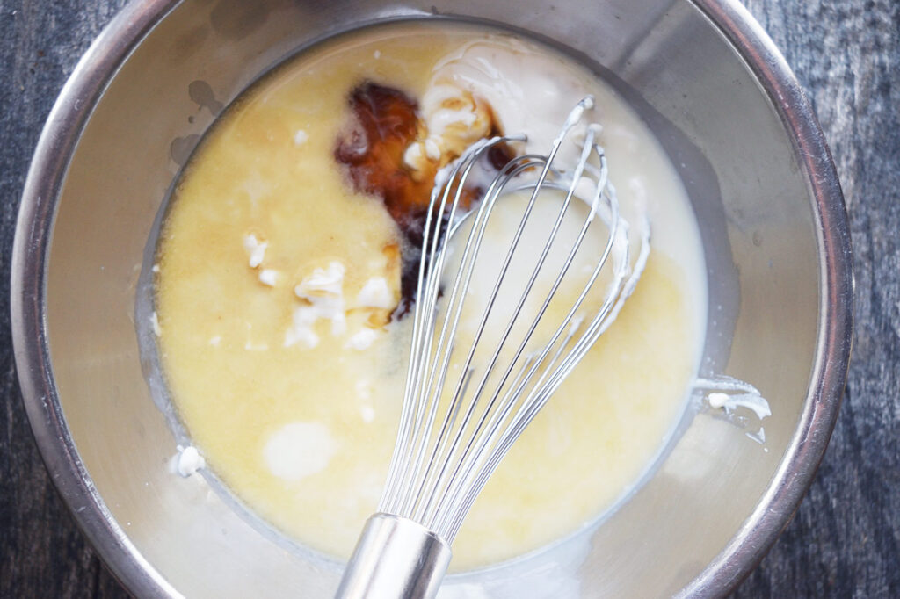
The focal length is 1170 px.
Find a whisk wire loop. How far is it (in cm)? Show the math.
Location: (509, 360)
Endpoints: (418, 522), (591, 101)
Size in pixels = sqrt((591 - 418)^2 + (522 - 101)^2) = 455 px
Real size: about 13.5 cm
Depth = focal length * real size / size in pixels = 1170 * 13.5 / 455 = 34.7 cm
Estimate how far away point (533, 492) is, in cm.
35.8
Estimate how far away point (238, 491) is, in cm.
35.8
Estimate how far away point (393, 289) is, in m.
0.36
